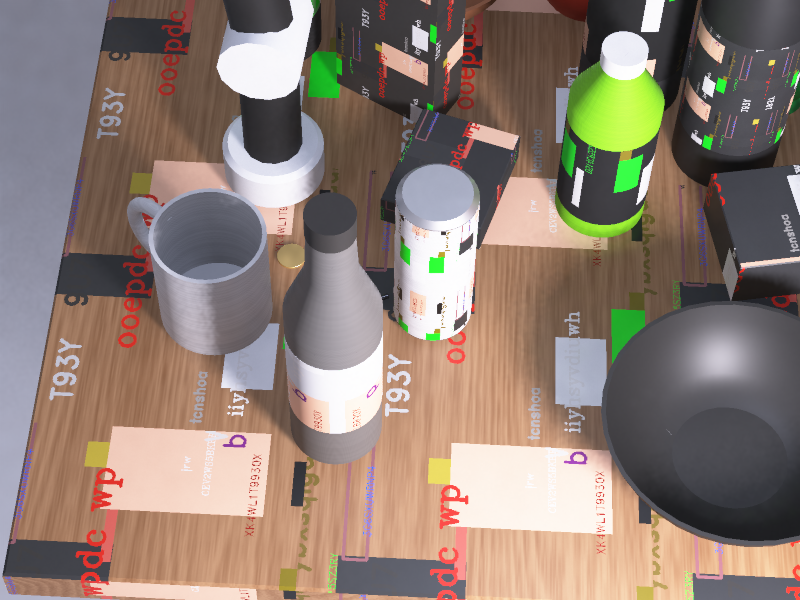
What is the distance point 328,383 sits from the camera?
1.11m

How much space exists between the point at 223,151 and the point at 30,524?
0.986ft

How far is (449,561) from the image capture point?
116.0 cm

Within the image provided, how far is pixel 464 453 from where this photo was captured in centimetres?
120.3

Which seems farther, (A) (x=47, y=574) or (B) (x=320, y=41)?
(B) (x=320, y=41)

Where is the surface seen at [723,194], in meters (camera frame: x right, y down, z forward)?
(0.223, -0.073, 1.274)

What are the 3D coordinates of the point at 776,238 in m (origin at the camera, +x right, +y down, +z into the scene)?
(0.256, -0.042, 1.253)

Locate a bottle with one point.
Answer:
(333,339)

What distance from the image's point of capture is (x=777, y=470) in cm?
119.5

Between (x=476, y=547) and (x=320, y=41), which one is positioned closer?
(x=476, y=547)

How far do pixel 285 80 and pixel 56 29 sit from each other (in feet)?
4.92

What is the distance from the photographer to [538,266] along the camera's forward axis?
50.70 inches

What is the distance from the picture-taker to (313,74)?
138.4 centimetres

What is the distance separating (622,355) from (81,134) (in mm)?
1477

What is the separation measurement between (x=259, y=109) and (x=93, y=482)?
0.27 m

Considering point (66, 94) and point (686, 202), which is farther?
point (66, 94)

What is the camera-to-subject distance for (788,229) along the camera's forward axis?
4.127ft

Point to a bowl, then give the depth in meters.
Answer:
[712, 421], 1.215 meters

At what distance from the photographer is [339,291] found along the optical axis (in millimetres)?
1059
